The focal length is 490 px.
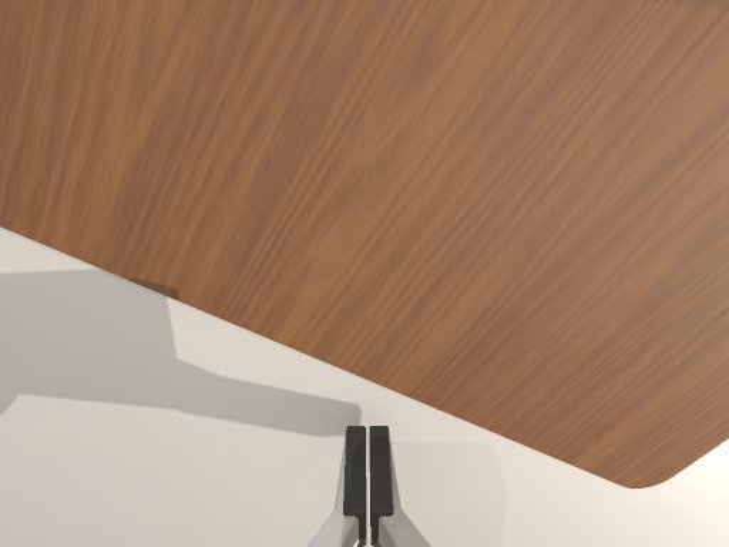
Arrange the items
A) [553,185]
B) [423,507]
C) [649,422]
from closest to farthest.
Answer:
[553,185] → [649,422] → [423,507]

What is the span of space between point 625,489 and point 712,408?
4.3 centimetres

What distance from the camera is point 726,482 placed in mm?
162

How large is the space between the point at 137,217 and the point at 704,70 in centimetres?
11.2

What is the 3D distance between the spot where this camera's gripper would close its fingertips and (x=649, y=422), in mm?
82

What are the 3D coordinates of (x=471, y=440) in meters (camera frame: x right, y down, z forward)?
(0.032, 0.050, 0.146)

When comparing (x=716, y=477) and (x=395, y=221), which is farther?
(x=716, y=477)

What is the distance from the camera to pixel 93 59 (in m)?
0.084

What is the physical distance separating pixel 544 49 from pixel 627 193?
0.036m

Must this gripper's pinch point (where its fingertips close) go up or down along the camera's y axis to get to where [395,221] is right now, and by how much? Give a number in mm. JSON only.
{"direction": "up", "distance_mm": 58}

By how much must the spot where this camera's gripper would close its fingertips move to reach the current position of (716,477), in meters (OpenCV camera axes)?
(0.115, 0.020, 0.024)

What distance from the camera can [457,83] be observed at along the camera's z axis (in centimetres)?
8.9

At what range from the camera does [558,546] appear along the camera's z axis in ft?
0.588

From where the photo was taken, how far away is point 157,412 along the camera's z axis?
134 mm

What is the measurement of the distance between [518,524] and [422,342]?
0.312 ft

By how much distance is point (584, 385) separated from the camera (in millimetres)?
131

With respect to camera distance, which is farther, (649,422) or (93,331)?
(649,422)

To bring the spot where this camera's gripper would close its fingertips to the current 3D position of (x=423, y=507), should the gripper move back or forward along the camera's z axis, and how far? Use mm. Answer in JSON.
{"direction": "forward", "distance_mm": 27}

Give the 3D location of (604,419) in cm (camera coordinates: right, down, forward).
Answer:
(6.8, 4.2, 13.9)

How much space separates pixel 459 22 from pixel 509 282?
2.22 inches

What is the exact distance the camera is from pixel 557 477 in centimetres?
15.7

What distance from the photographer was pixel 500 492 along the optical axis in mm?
160

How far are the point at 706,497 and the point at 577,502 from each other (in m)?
0.045

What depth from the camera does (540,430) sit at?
141 millimetres

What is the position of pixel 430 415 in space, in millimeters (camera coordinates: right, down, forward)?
(19, 40, 139)

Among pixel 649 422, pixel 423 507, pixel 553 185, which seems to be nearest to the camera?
pixel 553 185
